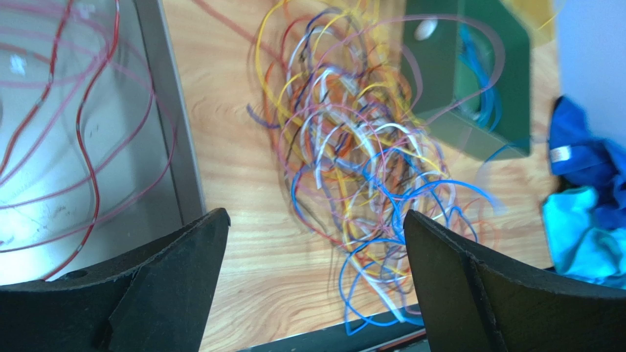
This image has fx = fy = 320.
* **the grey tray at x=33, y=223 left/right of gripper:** Left
